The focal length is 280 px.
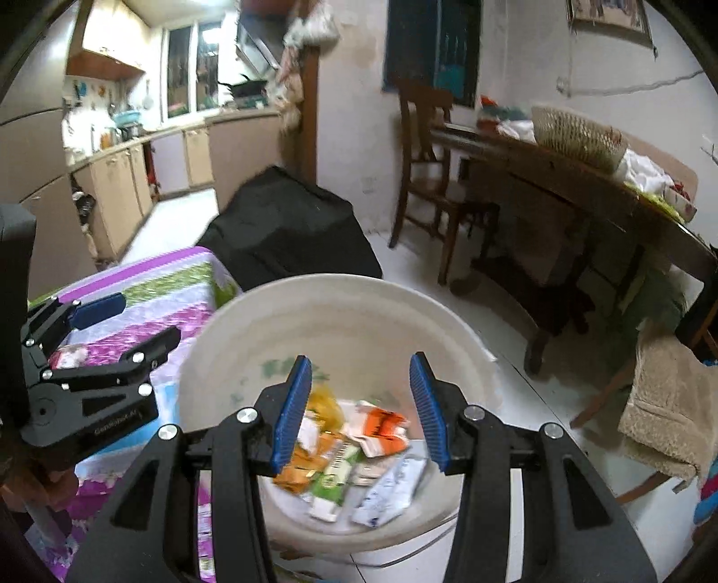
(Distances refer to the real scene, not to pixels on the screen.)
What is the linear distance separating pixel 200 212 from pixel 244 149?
1077 mm

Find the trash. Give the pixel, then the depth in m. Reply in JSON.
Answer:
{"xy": [359, 444], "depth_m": 0.295}

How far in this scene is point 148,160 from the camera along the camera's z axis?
2.043m

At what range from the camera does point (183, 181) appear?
243.8cm

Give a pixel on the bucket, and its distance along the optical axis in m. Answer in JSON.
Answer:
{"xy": [341, 310], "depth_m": 0.299}

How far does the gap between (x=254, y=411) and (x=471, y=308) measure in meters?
1.211

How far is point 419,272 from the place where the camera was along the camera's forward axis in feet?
4.524

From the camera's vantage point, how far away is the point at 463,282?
1.245 meters

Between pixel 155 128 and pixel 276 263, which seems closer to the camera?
pixel 276 263

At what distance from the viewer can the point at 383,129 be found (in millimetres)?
1334

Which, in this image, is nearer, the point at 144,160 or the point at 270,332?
the point at 270,332

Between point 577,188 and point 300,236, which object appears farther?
point 300,236

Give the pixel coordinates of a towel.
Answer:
[669, 399]

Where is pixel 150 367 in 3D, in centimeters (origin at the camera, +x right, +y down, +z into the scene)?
(-11.3, 3.8, 11.2)

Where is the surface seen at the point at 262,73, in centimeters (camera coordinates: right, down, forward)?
(-86.0, -194.8, 169.1)

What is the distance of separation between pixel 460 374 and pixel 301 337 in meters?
0.178

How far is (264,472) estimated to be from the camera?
0.200ft

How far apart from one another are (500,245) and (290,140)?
1351mm

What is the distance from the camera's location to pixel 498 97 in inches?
53.72

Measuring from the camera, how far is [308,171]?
1.344m
